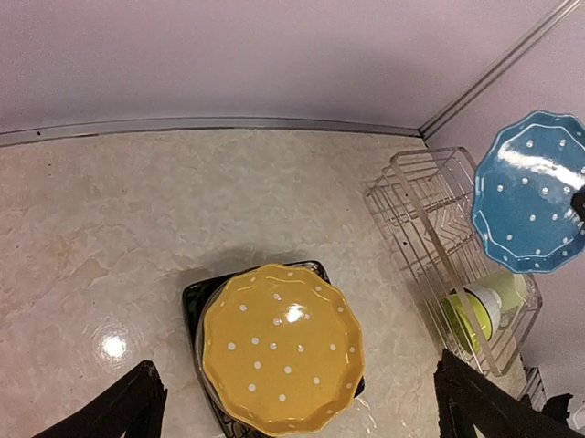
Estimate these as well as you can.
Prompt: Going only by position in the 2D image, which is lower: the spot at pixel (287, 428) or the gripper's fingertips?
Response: the spot at pixel (287, 428)

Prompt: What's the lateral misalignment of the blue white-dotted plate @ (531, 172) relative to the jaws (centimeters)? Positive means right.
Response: 27.3

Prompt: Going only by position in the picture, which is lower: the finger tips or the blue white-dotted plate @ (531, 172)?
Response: the finger tips

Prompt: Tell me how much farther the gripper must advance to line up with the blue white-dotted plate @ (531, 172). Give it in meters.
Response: 0.228

